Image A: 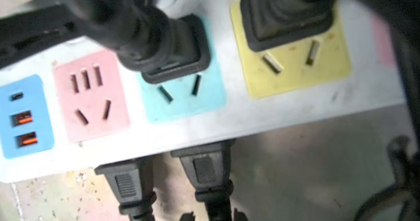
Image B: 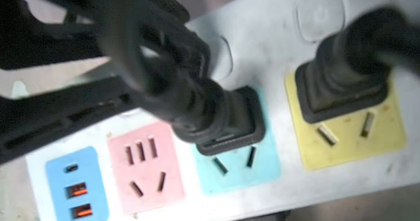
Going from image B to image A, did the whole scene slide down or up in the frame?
up
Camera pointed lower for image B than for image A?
no
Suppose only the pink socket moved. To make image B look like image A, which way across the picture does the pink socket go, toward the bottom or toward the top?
toward the top
